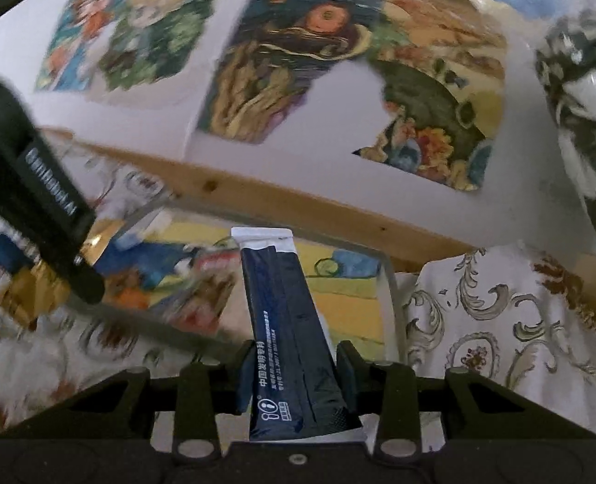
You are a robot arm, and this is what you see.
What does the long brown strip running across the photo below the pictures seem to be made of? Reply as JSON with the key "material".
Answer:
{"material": "wood"}
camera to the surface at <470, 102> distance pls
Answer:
514 mm
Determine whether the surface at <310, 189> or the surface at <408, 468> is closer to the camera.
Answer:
The surface at <408, 468>
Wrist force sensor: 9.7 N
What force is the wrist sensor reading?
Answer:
9.7 N
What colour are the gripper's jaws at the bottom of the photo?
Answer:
The gripper's jaws are black.
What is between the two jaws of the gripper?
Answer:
A long dark blue sachet
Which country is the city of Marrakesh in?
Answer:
Morocco
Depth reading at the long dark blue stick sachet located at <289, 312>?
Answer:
147 mm
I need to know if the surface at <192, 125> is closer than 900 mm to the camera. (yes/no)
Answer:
Yes
